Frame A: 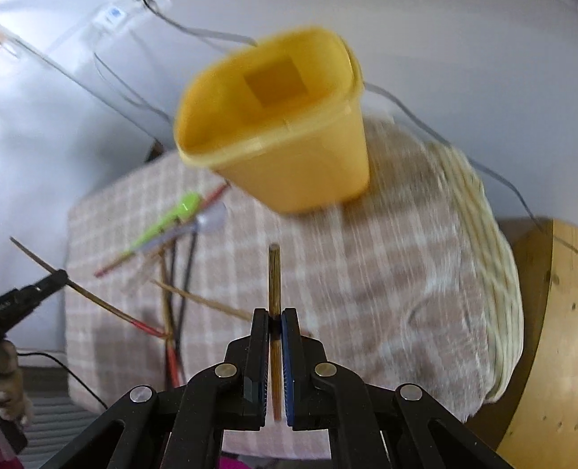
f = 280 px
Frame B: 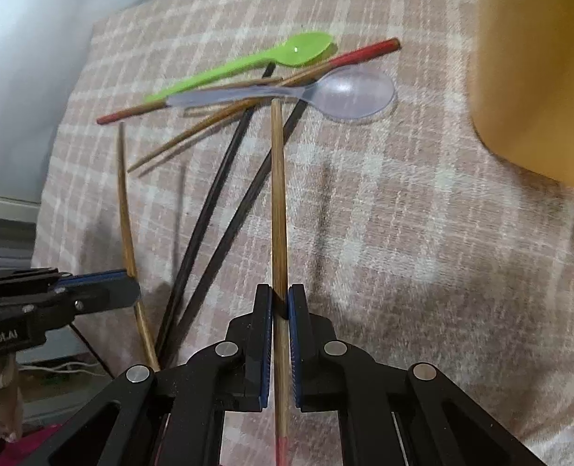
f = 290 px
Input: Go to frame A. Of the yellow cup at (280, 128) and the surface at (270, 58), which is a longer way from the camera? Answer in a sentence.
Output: Between the surface at (270, 58) and the yellow cup at (280, 128), the one that lies farther from the camera is the surface at (270, 58).
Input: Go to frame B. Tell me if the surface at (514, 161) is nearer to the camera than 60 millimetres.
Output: no
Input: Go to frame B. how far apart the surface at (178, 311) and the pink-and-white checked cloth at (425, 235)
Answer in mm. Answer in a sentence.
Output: The distance of the surface at (178, 311) from the pink-and-white checked cloth at (425, 235) is about 167 millimetres.
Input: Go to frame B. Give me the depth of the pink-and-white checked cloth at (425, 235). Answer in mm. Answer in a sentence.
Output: The pink-and-white checked cloth at (425, 235) has a depth from the camera of 134 millimetres.
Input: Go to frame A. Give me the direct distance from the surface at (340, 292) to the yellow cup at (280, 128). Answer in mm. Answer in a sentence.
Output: Measured in 3D, the distance from the surface at (340, 292) to the yellow cup at (280, 128) is 159 millimetres.
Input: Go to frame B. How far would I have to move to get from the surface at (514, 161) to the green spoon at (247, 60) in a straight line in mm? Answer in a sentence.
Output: Going straight from the surface at (514, 161) to the green spoon at (247, 60) covers 181 millimetres.
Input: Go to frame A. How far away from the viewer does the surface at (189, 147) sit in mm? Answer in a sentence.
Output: Relative to the camera, the surface at (189, 147) sits at a depth of 196 millimetres.
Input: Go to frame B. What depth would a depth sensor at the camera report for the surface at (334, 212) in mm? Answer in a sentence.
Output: From where the picture was taken, the surface at (334, 212) is about 153 millimetres away.
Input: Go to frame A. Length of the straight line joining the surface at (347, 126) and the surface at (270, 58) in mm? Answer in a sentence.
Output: The estimated distance from the surface at (270, 58) to the surface at (347, 126) is 110 millimetres.
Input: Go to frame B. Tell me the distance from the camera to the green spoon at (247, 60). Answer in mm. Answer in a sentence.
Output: Measured from the camera, the green spoon at (247, 60) is 175 millimetres away.
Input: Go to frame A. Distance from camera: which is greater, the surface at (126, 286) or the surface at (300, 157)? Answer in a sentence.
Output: Looking at the surface at (126, 286) and the surface at (300, 157), the one further back is the surface at (126, 286).
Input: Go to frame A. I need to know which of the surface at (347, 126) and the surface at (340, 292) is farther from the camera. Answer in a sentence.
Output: Given the surface at (347, 126) and the surface at (340, 292), the farther one from the lens is the surface at (340, 292).
